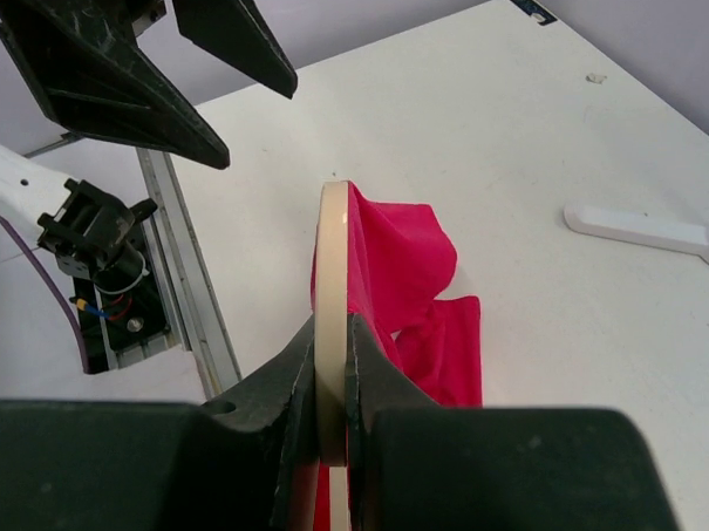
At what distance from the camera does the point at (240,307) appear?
55.5 cm.
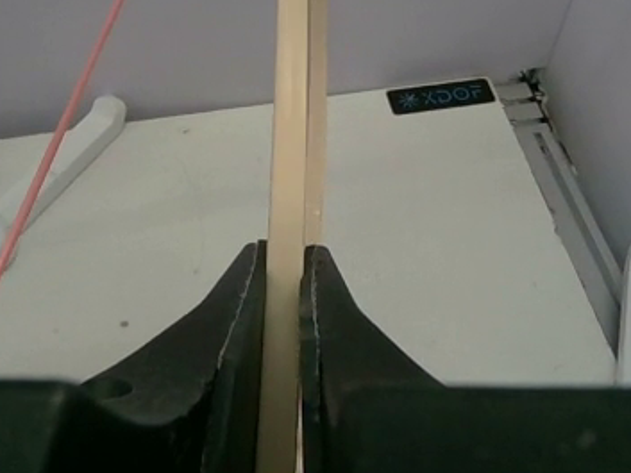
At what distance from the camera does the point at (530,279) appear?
61.5 cm.
